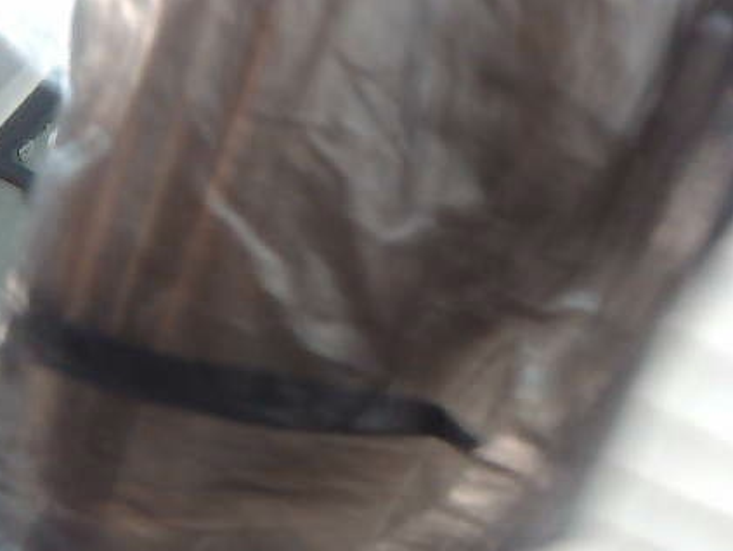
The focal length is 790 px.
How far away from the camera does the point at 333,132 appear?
0.072 metres

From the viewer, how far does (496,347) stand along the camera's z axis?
7.4 centimetres

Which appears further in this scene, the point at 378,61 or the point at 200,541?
the point at 200,541

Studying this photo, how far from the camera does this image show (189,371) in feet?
0.271

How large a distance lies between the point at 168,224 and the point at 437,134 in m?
0.027

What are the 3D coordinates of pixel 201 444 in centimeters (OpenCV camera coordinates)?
(-1.8, 1.9, 8.6)

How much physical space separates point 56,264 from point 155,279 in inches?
0.44

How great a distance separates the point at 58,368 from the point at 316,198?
3.7 centimetres

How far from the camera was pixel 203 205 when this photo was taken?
75 mm

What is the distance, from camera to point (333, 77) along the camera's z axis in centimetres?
7.1

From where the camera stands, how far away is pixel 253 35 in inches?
2.75

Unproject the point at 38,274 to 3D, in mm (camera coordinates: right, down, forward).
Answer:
(-34, 0, 83)

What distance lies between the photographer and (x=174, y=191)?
0.075 m

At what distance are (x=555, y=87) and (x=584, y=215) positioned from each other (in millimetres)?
13

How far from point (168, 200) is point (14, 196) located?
131.86 inches

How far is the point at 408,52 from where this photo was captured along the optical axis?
0.071m

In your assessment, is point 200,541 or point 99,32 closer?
point 99,32

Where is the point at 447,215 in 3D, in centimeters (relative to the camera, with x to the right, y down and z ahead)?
(0.8, -0.6, 7.5)

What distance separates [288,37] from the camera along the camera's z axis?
2.74 inches

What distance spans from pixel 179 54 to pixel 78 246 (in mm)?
22
